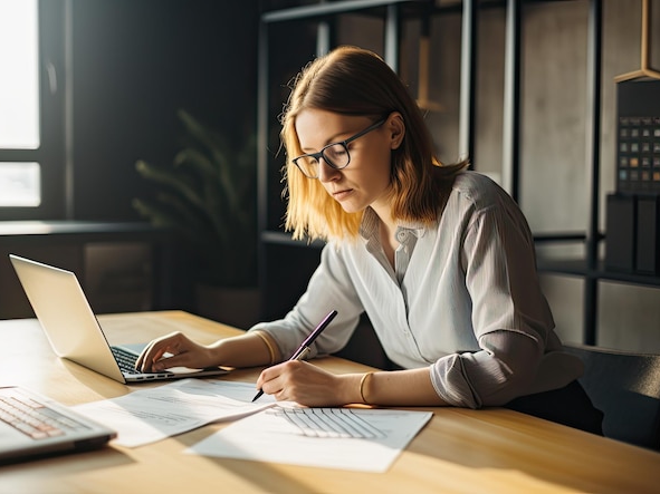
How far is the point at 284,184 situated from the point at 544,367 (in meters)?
2.63

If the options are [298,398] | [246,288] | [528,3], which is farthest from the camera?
[246,288]

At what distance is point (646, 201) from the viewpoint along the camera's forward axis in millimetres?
2602

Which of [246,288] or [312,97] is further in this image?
[246,288]

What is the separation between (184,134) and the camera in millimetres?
4536

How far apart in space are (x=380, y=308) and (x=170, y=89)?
290cm

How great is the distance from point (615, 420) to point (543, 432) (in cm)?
38

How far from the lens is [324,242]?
3.73m

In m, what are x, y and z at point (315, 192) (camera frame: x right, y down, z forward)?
(-0.03, -0.12, 1.99)

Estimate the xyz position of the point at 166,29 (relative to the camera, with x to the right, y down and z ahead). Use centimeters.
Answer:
(-82, -109, 448)

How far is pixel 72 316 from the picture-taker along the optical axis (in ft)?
5.53

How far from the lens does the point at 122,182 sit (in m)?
4.39

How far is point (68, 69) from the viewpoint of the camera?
13.9 feet

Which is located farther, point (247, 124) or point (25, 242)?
point (247, 124)

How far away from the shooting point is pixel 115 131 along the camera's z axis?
435cm

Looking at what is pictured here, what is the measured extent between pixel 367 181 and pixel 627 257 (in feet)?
3.99

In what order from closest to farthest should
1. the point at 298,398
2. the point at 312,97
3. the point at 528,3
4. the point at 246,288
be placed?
the point at 298,398 < the point at 312,97 < the point at 528,3 < the point at 246,288

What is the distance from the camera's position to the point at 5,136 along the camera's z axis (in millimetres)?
4146

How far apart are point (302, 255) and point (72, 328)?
8.86 feet

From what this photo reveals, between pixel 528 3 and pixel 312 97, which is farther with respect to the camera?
pixel 528 3

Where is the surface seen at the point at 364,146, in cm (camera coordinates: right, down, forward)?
(7, -20, 175)

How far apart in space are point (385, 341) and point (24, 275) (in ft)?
2.53

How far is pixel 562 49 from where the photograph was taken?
356 centimetres
